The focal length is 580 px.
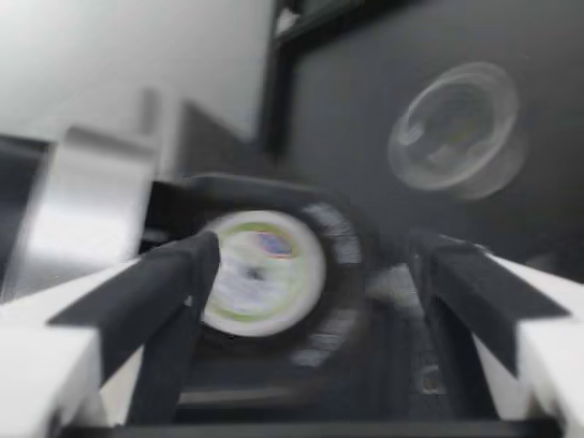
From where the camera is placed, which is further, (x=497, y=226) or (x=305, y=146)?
(x=305, y=146)

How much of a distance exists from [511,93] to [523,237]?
0.127 m

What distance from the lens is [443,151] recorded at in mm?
497

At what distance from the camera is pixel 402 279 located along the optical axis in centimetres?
47.0

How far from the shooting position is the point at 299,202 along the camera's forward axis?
0.816ft

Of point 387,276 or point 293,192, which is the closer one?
point 293,192

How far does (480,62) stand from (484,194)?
12.6 cm

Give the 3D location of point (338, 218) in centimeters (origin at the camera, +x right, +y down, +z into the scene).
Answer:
(1.2, 0.1, 25.0)

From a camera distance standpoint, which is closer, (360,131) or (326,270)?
(326,270)

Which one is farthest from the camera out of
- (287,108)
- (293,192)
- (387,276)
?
(287,108)

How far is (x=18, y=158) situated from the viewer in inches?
7.64

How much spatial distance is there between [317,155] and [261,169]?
0.264 m

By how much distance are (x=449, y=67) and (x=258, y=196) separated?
1.147 feet

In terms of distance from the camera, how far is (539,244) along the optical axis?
0.432 m

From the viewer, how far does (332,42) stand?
656 millimetres

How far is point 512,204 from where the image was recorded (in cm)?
45.6

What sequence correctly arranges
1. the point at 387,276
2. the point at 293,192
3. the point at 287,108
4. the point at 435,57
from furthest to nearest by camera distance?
the point at 287,108
the point at 435,57
the point at 387,276
the point at 293,192

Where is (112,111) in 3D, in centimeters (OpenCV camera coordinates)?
(-10.9, -5.8, 32.2)

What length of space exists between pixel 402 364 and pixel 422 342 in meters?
0.024

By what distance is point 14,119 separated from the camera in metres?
0.496

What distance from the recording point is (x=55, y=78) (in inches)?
20.98

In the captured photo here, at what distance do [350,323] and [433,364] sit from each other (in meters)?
0.210

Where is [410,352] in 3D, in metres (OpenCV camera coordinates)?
(0.079, 0.108, 0.458)
